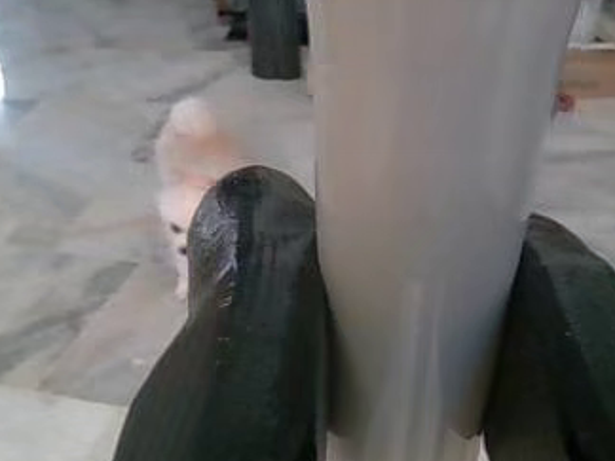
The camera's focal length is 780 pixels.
Query: In this picture, how far from the camera is the broom handle at 422,203, in cm?
Result: 6.6 cm
Query: Compare the spot at 38,408 with the spot at 312,260: which one is closer to the camera?
Result: The spot at 312,260
Query: distance from camera to the spot at 524,88, in cm?
Result: 6.2 cm
Query: Depth reading at the spot at 433,173, in cm?
Result: 6.5 cm
Query: Compute the depth of the spot at 492,446 in camera coordinates. Measure in cm.
Result: 9.1 cm
Query: Does the spot at 25,319 lie farther from the camera than the spot at 505,276? Return a boolean.
Result: True
